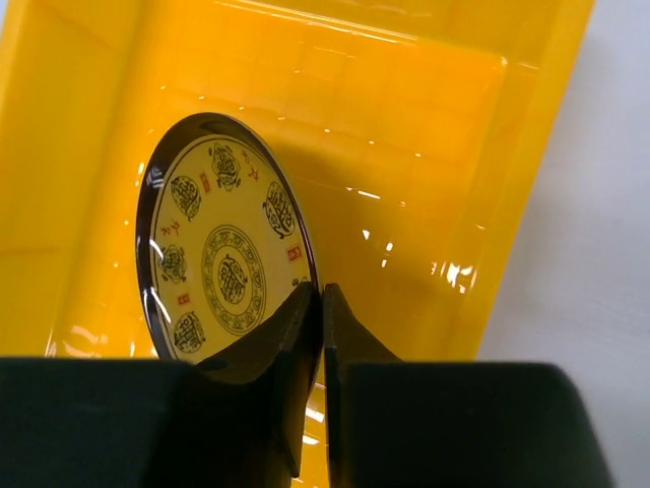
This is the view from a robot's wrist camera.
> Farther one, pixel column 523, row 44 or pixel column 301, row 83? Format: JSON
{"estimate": "pixel column 301, row 83"}
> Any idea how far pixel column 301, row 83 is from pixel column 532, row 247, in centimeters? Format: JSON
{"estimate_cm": 15.2}
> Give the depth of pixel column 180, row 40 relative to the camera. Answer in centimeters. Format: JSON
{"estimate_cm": 23.3}
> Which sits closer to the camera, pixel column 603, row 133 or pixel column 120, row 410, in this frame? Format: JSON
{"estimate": "pixel column 120, row 410"}
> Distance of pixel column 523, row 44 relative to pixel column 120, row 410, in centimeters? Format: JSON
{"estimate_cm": 20.7}
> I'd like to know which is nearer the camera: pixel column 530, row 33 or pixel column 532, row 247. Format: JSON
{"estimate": "pixel column 530, row 33"}
